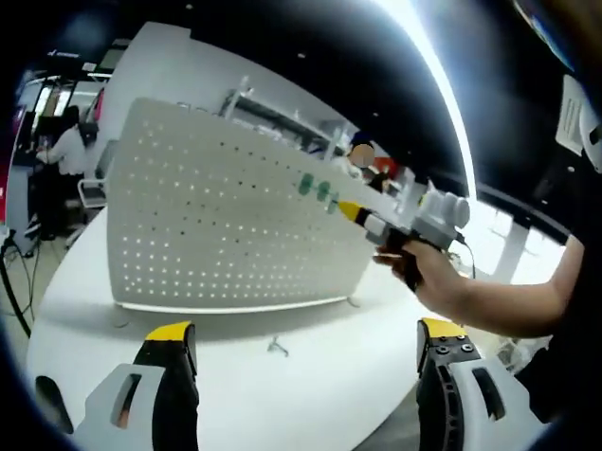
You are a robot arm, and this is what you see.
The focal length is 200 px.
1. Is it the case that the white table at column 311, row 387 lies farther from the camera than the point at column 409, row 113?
no
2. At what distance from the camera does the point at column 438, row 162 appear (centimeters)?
About 370.5 centimeters.
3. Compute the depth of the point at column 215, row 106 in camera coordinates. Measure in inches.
Roughly 84.4 inches.
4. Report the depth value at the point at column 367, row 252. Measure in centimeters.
Its depth is about 63.1 centimeters.
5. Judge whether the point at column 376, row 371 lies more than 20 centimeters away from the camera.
yes
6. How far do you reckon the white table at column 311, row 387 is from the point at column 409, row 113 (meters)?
It comes to 3.653 meters.
